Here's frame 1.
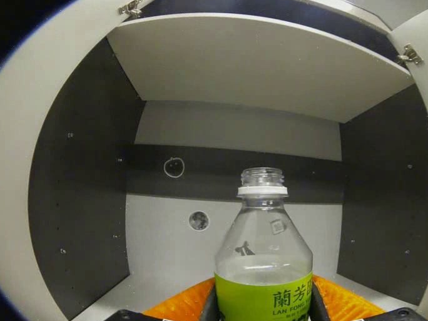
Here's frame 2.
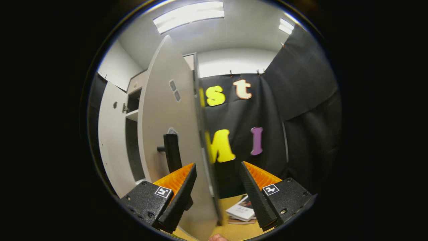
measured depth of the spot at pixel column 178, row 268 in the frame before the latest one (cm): 34.3
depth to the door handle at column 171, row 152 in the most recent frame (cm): 14.5
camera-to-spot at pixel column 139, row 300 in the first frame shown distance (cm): 24.5
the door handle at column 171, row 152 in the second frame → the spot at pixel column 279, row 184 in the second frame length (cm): 14.9
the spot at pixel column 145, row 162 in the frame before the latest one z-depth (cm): 38.3
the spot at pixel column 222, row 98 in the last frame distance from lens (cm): 102.5
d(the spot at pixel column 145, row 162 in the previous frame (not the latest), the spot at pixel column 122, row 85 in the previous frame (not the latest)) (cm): 17.5
